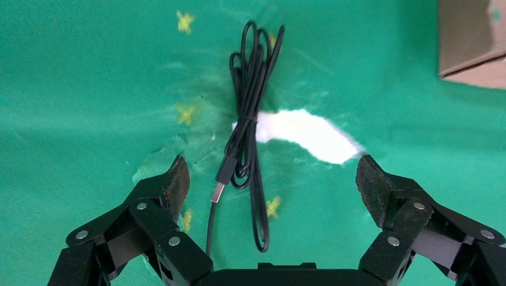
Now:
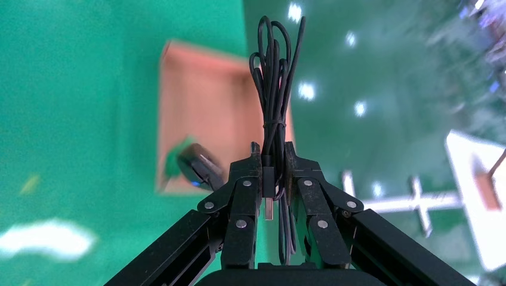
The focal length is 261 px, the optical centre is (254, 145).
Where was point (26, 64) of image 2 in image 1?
out of view
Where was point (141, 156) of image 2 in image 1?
[394, 12]
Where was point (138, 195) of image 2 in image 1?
[391, 73]
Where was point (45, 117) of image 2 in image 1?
out of view
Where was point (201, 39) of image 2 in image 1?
out of view
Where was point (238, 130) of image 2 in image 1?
out of view
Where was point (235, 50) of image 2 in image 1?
out of view
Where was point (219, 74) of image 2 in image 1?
out of view
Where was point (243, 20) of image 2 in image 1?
out of view
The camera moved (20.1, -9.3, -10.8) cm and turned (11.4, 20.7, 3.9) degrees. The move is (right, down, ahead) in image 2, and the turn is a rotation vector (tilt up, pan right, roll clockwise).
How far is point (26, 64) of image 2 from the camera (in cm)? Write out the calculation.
Match in image 1: out of view, so can't triangulate
Depth by eye ≈ 35.3 cm
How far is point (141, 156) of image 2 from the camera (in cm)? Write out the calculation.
Match in image 1: (394, 12)
Lens distortion: small
With the camera's turn undone = (394, 12) rotated by (-11.4, -20.7, -3.9) degrees = (277, 78)
Shift in x = 277 - 141 = 136 px
Pixels from centre = 277 - 254 = 23 px
Depth = (focal length × move right - pixels from centre × move ahead) / shift = (261 × 20.1 - 23 × (-10.8)) / 136 = (5246.1 - (-248.4)) / 136 = 5494.5 / 136 = 40.4 cm
